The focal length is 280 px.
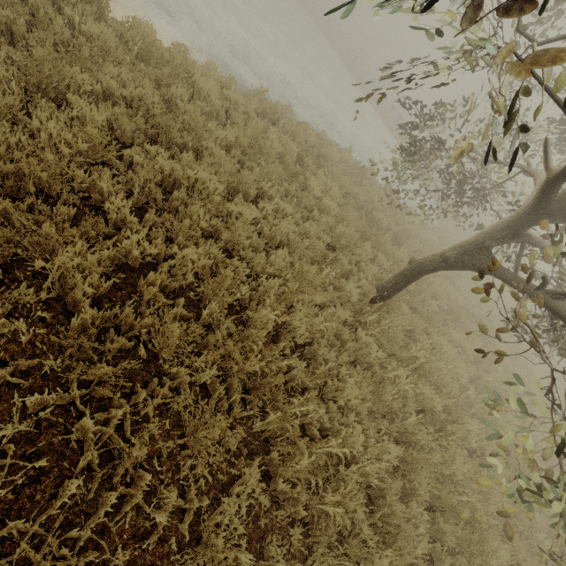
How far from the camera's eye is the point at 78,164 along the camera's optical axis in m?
3.80

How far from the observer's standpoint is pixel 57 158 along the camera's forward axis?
347cm

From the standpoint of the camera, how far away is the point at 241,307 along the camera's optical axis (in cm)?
448

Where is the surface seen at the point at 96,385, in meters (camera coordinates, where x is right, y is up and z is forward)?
(-1.86, -1.02, 2.82)

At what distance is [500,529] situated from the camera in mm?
5242

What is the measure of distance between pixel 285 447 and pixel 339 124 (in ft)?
56.2

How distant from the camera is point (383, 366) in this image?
18.6 ft

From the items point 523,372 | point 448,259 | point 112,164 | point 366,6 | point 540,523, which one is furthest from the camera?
point 366,6

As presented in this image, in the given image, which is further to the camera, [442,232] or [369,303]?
[442,232]

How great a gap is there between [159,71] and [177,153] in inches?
88.0

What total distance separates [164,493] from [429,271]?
221 inches

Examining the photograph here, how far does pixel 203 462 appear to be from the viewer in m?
2.82

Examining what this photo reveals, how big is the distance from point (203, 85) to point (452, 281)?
11.0 meters

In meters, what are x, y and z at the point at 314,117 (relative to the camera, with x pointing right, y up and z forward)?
(1.48, 7.81, 13.34)

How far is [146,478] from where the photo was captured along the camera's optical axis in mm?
2605

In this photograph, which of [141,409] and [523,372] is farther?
[523,372]

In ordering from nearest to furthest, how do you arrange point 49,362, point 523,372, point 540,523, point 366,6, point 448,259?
point 49,362, point 448,259, point 540,523, point 523,372, point 366,6

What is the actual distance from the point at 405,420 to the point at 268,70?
1486cm

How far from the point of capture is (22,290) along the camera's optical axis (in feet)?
8.96

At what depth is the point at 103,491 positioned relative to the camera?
2.46m

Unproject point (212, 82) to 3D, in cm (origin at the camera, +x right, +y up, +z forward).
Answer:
(-170, 484, 684)

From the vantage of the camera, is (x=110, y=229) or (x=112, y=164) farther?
(x=112, y=164)

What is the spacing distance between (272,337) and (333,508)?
2.28 meters
